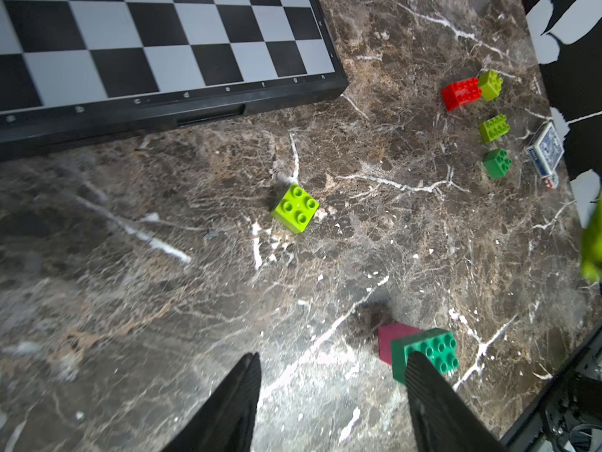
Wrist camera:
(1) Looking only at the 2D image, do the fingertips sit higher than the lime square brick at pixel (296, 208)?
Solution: No.
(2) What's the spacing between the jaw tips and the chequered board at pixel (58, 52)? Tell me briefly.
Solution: Roughly 9.3 inches.
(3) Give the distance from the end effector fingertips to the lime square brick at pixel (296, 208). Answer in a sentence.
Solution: I'd put it at 5.9 inches.
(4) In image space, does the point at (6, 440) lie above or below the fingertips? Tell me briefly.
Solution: The point at (6, 440) appears below the fingertips in the photo.
